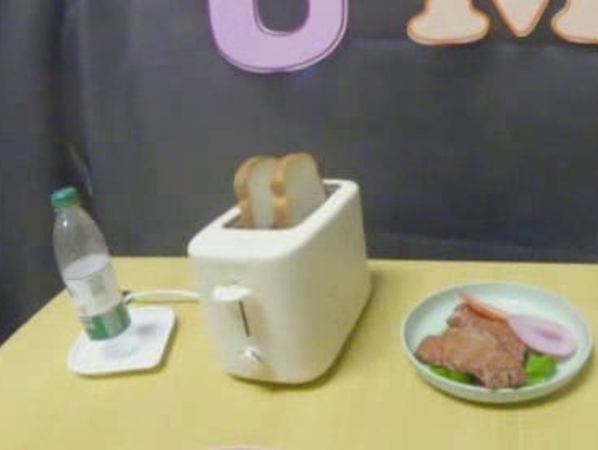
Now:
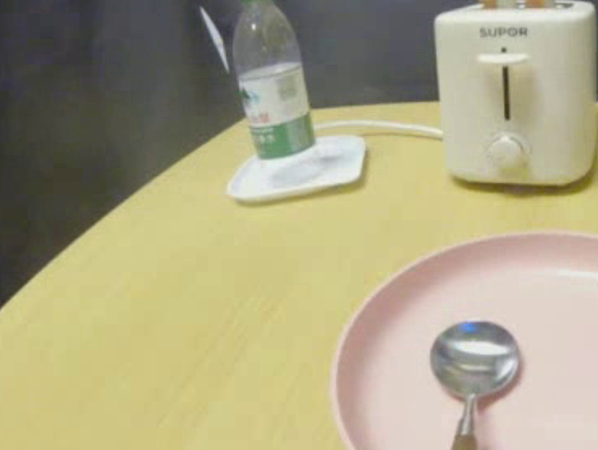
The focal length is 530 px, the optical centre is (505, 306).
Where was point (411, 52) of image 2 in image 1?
hidden
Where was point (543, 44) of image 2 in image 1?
[264, 279]
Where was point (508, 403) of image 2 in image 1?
out of view
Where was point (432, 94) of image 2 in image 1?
hidden
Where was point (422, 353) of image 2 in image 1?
out of view
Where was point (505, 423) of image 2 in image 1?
out of view
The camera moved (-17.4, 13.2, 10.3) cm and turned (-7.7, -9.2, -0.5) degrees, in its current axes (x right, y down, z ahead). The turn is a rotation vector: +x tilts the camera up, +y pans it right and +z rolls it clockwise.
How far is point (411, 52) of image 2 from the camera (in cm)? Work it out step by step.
Match in image 1: hidden, so can't triangulate
Depth ≈ 75.7 cm
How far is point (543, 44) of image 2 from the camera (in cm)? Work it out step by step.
Match in image 1: (264, 279)
Lens distortion: too large to triangulate
Depth ≈ 35.5 cm
